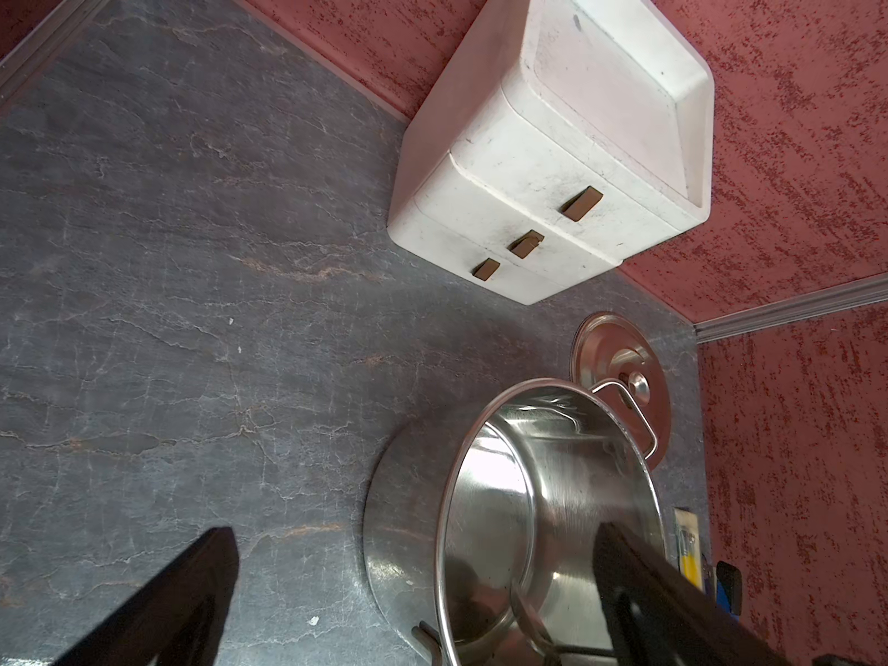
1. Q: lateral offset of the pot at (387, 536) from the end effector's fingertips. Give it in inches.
Left by 1.0 inches.
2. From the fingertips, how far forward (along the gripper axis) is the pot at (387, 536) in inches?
6.3 inches.
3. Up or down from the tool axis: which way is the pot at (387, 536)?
Down.
